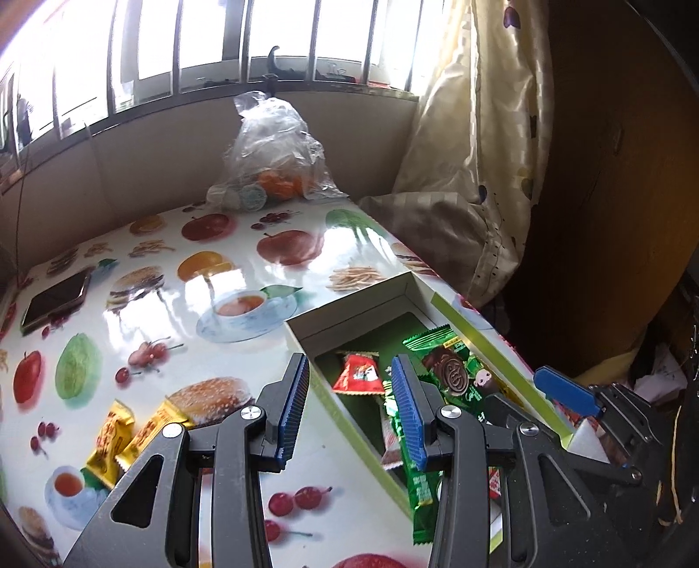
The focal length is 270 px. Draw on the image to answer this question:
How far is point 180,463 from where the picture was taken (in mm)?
52

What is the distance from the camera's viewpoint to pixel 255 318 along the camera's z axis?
262mm

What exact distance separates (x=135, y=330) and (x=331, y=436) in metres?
0.235

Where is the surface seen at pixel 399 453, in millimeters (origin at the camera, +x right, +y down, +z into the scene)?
(37, 114, 164)

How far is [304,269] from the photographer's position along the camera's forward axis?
1.065 feet

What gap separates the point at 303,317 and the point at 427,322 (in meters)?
0.132

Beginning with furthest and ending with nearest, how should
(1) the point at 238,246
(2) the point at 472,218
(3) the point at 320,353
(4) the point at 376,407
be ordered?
(2) the point at 472,218
(1) the point at 238,246
(3) the point at 320,353
(4) the point at 376,407

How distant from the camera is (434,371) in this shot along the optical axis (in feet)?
0.633

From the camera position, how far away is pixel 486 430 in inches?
2.81

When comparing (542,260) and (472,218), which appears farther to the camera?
(542,260)

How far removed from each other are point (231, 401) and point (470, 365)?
0.200m

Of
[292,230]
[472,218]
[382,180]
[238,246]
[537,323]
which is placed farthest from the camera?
[537,323]

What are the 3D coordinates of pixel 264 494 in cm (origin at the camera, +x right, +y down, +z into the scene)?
(-6.0, 14.4, 14.5)

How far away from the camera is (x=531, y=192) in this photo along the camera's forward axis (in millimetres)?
482

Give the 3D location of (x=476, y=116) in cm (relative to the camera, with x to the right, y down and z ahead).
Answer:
(27.6, -37.8, 43.5)

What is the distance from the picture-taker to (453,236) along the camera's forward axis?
0.573m

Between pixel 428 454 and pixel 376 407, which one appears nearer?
pixel 428 454

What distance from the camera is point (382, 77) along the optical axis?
1.708 ft

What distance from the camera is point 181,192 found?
0.435 m

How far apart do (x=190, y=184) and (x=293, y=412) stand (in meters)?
0.527

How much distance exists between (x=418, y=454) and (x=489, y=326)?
25.6 centimetres
